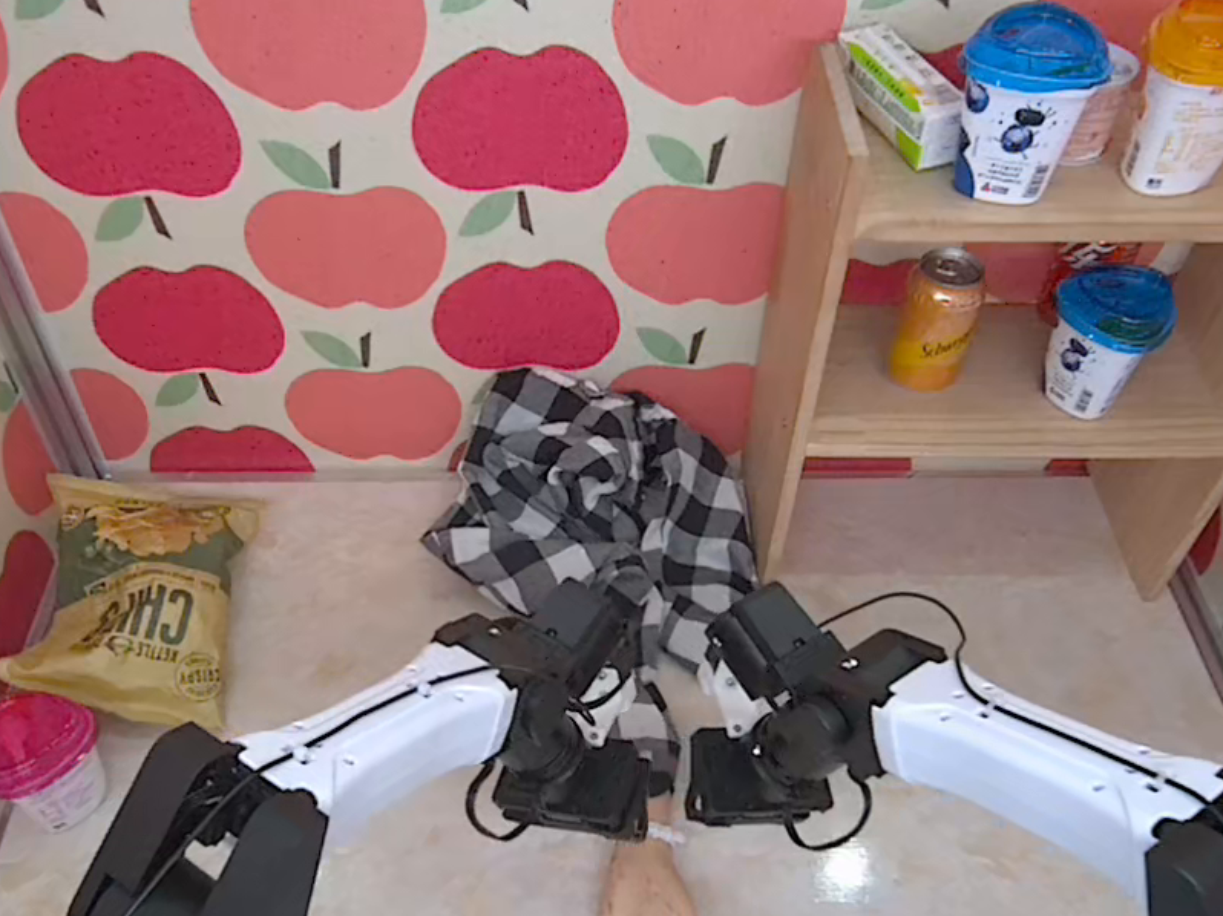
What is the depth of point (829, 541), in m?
1.186
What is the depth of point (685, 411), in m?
1.179
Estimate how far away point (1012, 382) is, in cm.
101.6
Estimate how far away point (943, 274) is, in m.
0.934
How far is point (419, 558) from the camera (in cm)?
115.1
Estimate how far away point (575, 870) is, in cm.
94.7
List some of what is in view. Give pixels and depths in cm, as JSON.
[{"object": "red white item behind cup", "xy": [1167, 256], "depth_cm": 106.5}, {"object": "yellow green chips bag", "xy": [141, 576], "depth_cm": 104.1}, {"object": "orange soda can", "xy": [940, 299], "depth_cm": 93.2}]
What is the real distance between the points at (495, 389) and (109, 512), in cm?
39.9
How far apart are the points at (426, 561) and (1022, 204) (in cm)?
62.8
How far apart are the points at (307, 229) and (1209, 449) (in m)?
0.825
